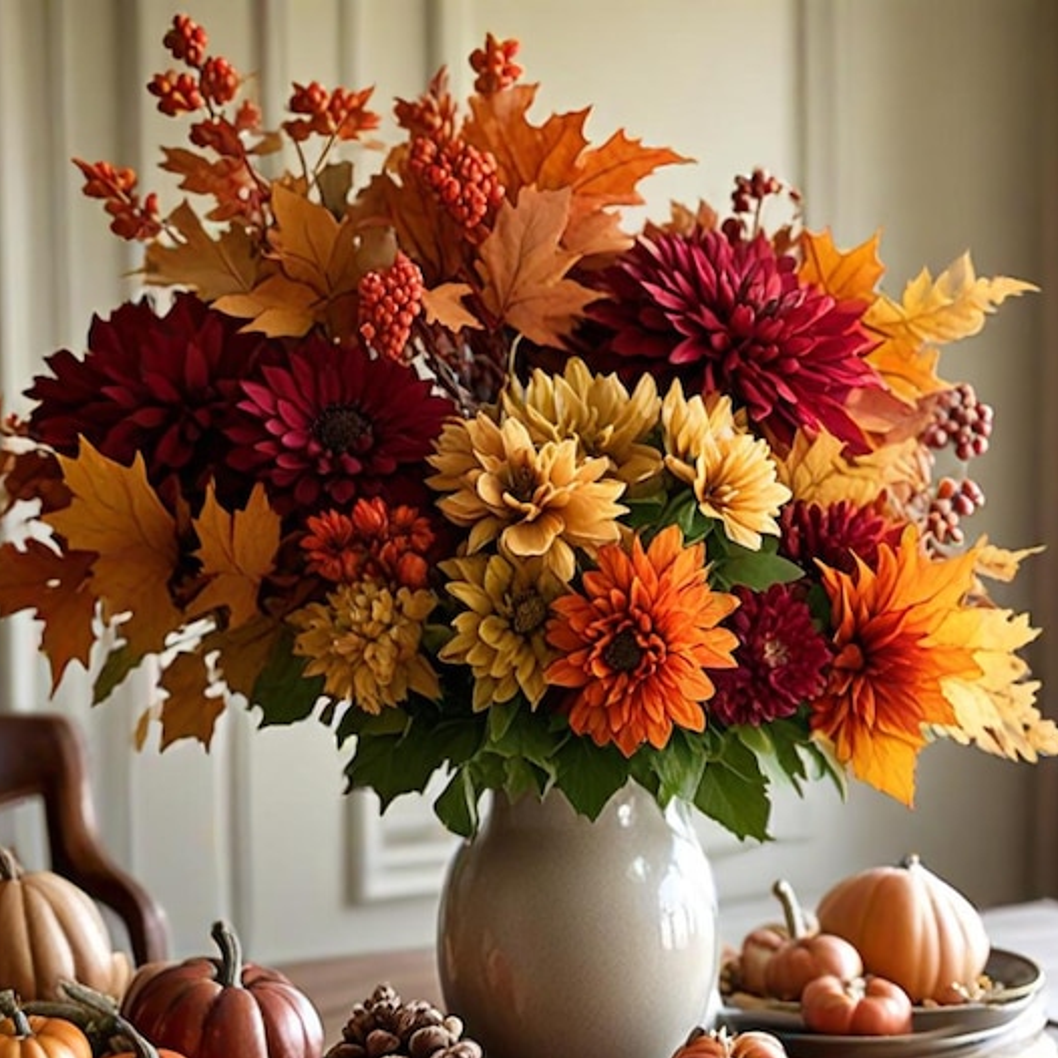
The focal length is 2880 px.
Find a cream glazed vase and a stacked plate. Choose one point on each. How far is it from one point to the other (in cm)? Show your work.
Cream glazed vase: pixel (580, 954), depth ≈ 202.4 cm
Stacked plate: pixel (924, 1042), depth ≈ 211.6 cm
Difference across the image ≈ 26.4 cm
Depth difference = 211.6 − 202.4 = 9.2 cm
Straight-line distance = √(difference across the image² + depth difference²) = √(26.4² + 9.2²) = 28.0 cm
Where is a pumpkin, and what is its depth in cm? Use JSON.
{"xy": [228, 1014], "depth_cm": 195.9}
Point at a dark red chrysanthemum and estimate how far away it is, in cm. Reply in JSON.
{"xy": [737, 330], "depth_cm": 198.9}
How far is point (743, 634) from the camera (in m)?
1.97
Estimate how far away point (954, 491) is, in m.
2.10
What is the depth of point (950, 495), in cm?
210.3
